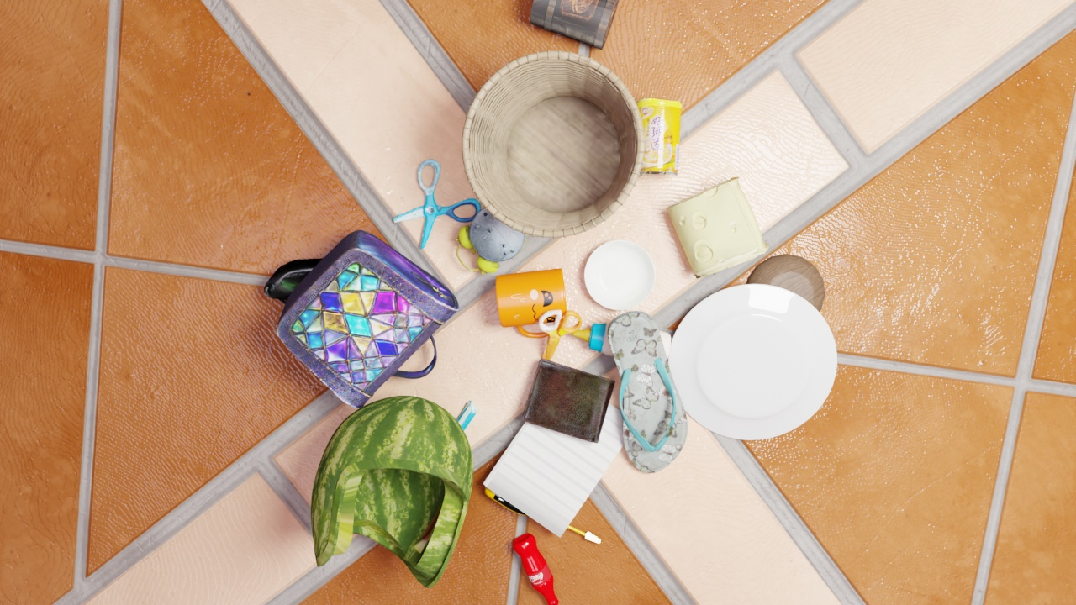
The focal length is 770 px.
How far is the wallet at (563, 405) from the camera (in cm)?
115.4
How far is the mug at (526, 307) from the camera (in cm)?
114.0
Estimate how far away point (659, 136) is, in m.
1.065
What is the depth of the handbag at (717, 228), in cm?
110.2
